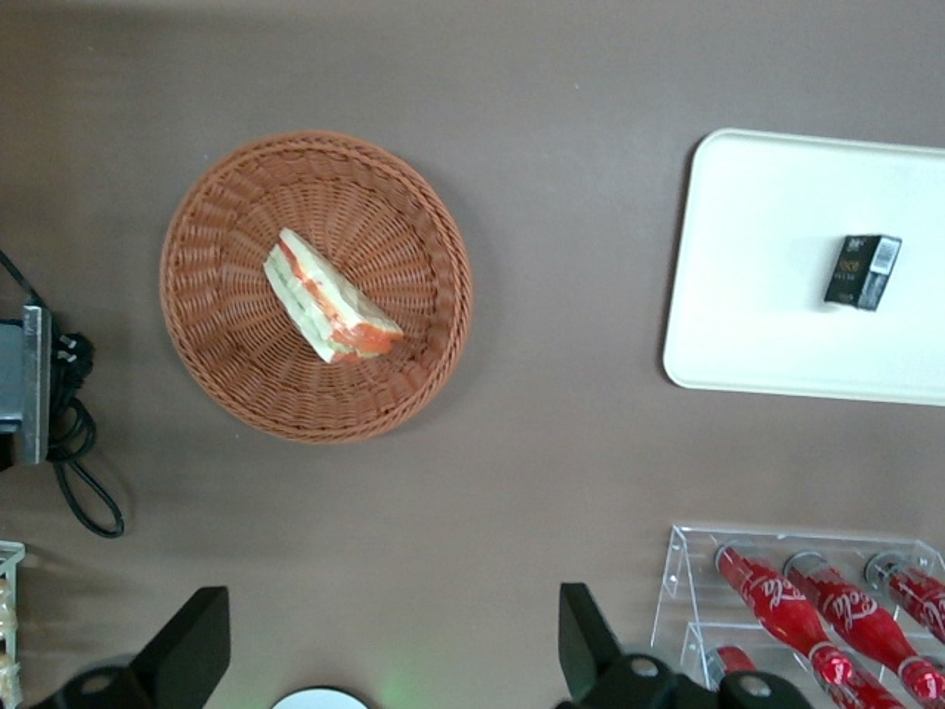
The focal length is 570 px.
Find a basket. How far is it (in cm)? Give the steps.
Pixel: (208, 356)
Edges: (160, 287), (471, 287)
Apparent size = 471 - 160 = 311 px
Actual size: about 28.9 cm
Distance = focal length * actual size / apparent size = 570 * 28.9 / 311 = 53.0 cm
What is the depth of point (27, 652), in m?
0.67
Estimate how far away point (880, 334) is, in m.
0.61
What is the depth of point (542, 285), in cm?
59.7
